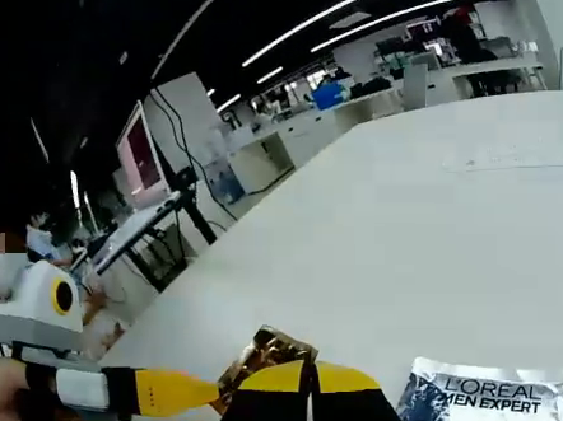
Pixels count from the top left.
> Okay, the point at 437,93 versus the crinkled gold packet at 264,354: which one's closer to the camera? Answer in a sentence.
Of the point at 437,93 and the crinkled gold packet at 264,354, the shallower in depth is the crinkled gold packet at 264,354.
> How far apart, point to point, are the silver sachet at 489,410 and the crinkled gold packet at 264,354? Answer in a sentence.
The segment joining the silver sachet at 489,410 and the crinkled gold packet at 264,354 has a length of 0.14 m.
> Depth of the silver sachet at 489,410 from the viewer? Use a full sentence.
The distance between the camera and the silver sachet at 489,410 comes out to 0.08 m.
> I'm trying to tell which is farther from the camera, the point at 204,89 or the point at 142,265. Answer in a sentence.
Checking the point at 204,89 against the point at 142,265, the farther from the camera turns out to be the point at 204,89.
